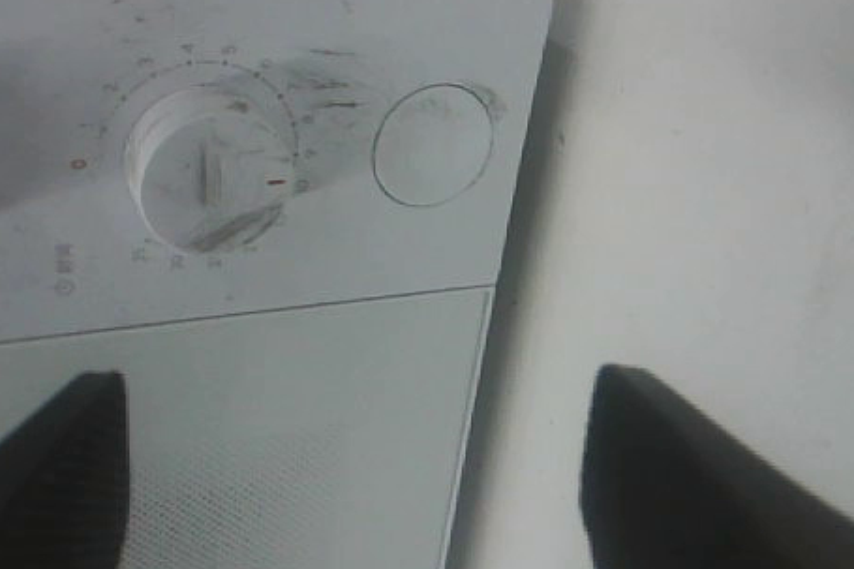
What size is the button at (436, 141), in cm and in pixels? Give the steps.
Physical size ≈ 3.5 cm
Edge pixels: (386, 192), (480, 98)
Size in pixels = √((480 − 386)² + (192 − 98)²) = 133 px
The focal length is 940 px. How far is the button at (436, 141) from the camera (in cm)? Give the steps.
Distance from the camera = focal length × physical size / size in pixels = 940 × 3.5 / 133 = 24.7 cm
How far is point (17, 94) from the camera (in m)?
0.204
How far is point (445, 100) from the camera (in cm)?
24.4
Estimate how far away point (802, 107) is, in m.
0.194
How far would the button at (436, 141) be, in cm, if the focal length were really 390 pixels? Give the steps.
Distance from the camera = focal length × physical size / size in pixels = 390 × 3.5 / 133 = 10.3 cm
